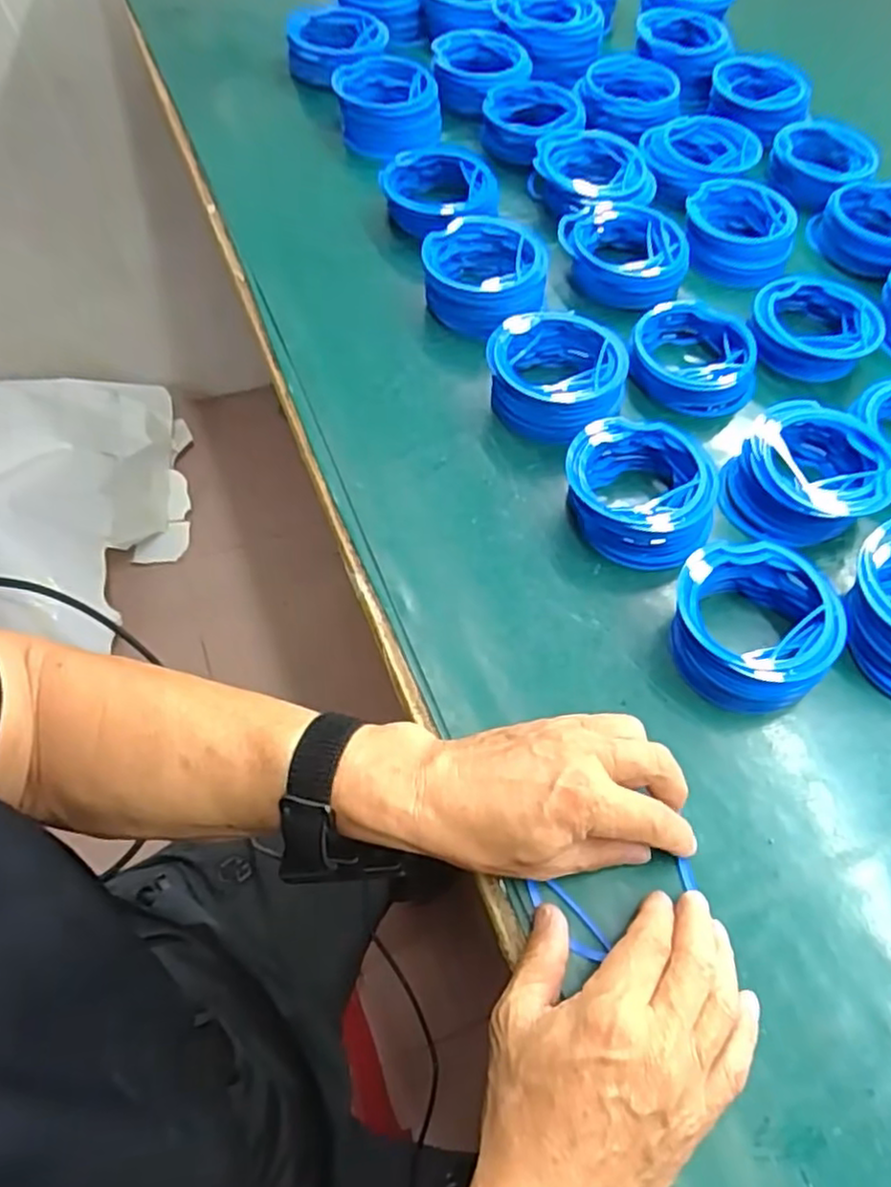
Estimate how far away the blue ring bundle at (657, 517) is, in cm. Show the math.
Edge pixels: (641, 421), (641, 572)
Actual size ≈ 10.4 cm
Apparent size = 572 − 421 = 151 px
Focal length ≈ 690 px
Depth = focal length × actual size / apparent size = 690 × 10.4 / 151 = 47.5 cm
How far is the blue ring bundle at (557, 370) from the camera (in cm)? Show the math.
Edge pixels: (486, 362), (628, 362)
Actual size ≈ 10.6 cm
Apparent size = 628 − 486 = 142 px
Depth = focal length × actual size / apparent size = 690 × 10.6 / 142 = 51.5 cm
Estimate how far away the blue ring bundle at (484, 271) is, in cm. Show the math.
Edge pixels: (423, 276), (548, 276)
Actual size ≈ 10.3 cm
Apparent size = 548 − 423 = 125 px
Depth = focal length × actual size / apparent size = 690 × 10.3 / 125 = 56.9 cm
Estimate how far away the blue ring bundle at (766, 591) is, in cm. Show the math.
Edge pixels: (670, 628), (846, 628)
Actual size ≈ 10.9 cm
Apparent size = 846 − 670 = 176 px
Depth = focal length × actual size / apparent size = 690 × 10.9 / 176 = 42.7 cm
